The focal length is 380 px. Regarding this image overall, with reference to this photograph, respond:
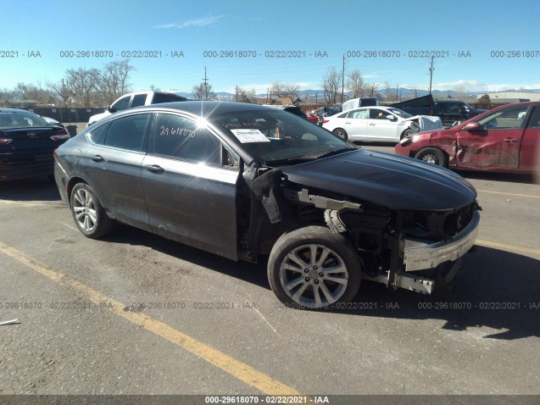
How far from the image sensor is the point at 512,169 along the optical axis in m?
7.63

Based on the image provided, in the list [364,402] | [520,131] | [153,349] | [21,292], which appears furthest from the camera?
[520,131]

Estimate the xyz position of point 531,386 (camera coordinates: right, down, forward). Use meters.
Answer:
(1.54, 1.09, 2.27)

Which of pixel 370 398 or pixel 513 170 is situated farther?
pixel 513 170

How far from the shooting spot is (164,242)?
15.4ft

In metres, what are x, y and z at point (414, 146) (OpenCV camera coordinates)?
(3.24, -1.27, 8.62)

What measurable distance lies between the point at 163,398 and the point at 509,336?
2416 mm

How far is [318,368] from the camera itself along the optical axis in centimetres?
246

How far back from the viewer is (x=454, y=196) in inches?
118

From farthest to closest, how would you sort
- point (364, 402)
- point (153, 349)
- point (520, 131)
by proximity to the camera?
point (520, 131), point (153, 349), point (364, 402)

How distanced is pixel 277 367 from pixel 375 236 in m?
1.18

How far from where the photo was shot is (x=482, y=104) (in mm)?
43276

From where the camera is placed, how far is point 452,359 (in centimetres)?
253

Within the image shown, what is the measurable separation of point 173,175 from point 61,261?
5.58ft

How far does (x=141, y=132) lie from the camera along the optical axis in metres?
4.12

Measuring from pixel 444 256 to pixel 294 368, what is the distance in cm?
134

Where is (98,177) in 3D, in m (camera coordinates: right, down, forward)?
(-1.97, -0.29, 4.41)

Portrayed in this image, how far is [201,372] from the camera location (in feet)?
8.01

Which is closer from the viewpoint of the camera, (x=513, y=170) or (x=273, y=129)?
(x=273, y=129)

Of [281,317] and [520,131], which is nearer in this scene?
[281,317]

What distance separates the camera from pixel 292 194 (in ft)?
10.1

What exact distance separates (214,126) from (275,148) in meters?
0.60

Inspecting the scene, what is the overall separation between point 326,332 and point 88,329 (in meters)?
1.81
